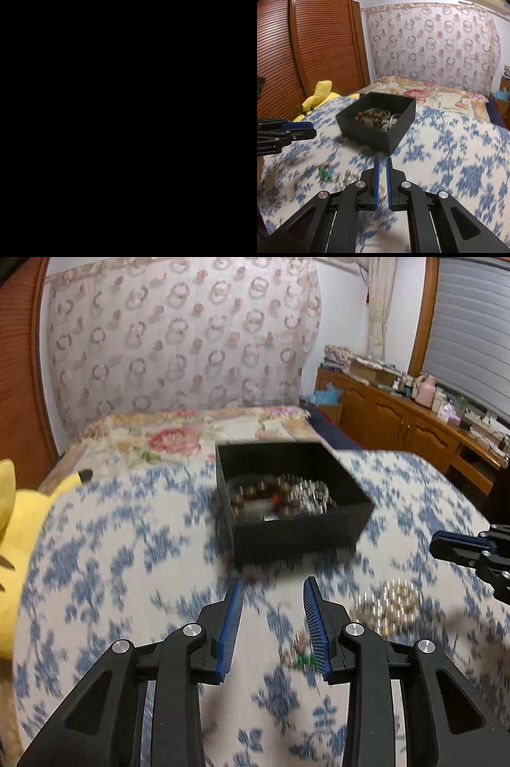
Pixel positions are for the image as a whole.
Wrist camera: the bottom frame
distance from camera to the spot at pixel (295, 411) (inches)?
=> 54.1 in.
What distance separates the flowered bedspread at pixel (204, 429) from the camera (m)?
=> 1.121 m.
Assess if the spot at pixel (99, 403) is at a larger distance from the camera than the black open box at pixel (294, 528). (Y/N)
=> Y.
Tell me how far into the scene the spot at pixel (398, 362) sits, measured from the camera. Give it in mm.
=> 1502 mm.
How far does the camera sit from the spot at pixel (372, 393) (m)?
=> 1.456 m.
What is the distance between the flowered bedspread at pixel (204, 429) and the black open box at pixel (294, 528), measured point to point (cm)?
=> 106.1 cm.
